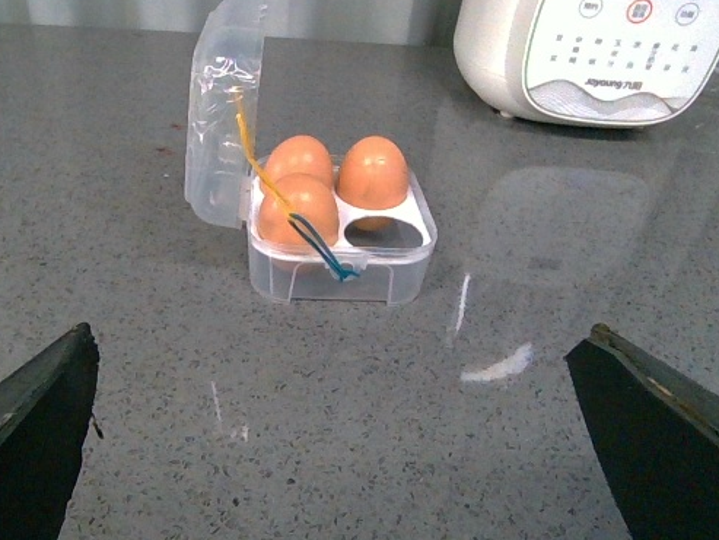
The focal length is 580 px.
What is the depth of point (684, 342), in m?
0.295
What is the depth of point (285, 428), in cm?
23.9
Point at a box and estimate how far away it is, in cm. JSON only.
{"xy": [388, 259], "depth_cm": 28.9}
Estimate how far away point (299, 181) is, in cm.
29.6
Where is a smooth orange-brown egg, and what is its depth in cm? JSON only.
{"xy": [375, 171], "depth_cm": 32.2}
